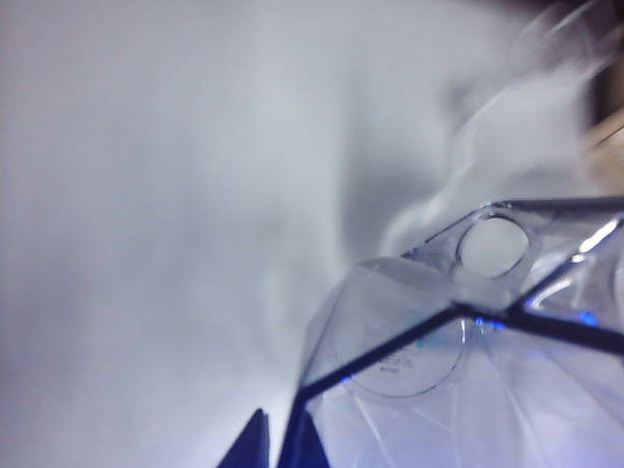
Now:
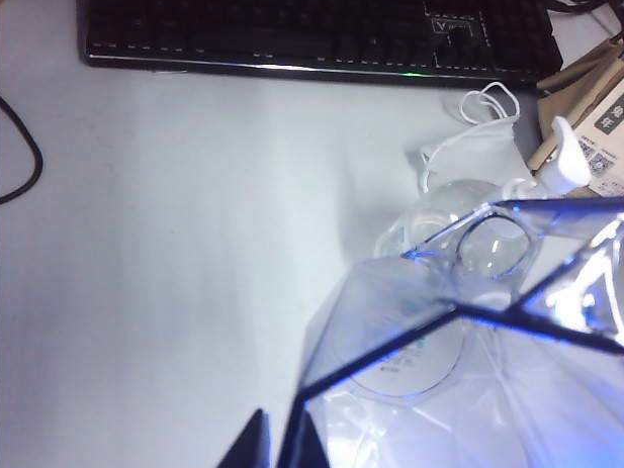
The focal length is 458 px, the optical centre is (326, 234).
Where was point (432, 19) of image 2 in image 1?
out of view
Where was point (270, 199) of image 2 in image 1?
[243, 152]
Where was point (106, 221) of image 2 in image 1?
out of view
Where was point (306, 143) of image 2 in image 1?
[305, 65]
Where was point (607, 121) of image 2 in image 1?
out of view
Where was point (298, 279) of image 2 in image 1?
[277, 286]
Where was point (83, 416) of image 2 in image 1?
out of view
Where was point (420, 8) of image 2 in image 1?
out of view
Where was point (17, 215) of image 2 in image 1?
out of view
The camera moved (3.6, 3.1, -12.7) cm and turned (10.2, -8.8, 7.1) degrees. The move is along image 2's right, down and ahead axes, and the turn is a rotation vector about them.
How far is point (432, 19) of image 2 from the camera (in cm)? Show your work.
Match in image 1: out of view, so can't triangulate
Depth ≈ 43.8 cm
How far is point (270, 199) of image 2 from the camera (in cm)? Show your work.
Match in image 1: (243, 152)
Lens distortion: small
Corrected for the turn = (243, 152) rotated by (-10.2, 8.8, -7.1) degrees = (311, 241)
Disparity in y = 241 - 199 = 42 px
Pixels from centre = 241 - 234 = 7 px
Depth = (focal length * move down - pixels from centre * move ahead) / disparity = (458 * 3.1 - 7 * (-12.7)) / 42 = (1419.8 - (-88.9)) / 42 = 1508.7 / 42 = 35.9 cm
